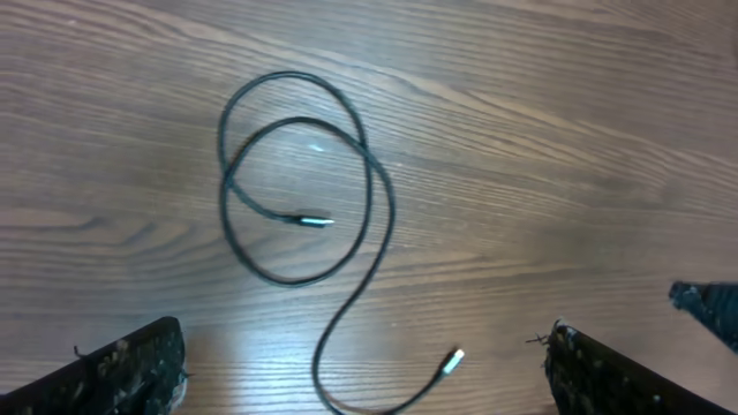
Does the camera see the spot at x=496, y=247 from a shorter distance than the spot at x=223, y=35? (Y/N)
N.

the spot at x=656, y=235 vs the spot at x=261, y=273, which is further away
The farther one is the spot at x=656, y=235.

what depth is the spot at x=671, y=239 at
Roughly 19.3 inches.

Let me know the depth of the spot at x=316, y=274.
The spot at x=316, y=274 sits about 13.8 inches away.

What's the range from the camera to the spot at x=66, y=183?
Roughly 11.0 inches from the viewpoint.

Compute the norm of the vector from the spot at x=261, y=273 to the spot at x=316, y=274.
I'd say 2.0 inches.

